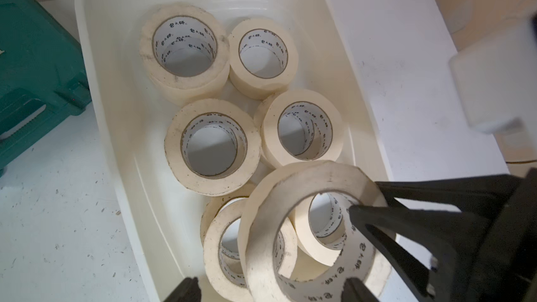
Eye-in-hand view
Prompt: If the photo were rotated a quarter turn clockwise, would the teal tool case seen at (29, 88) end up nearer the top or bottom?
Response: top

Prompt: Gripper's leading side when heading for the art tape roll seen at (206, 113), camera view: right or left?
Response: left

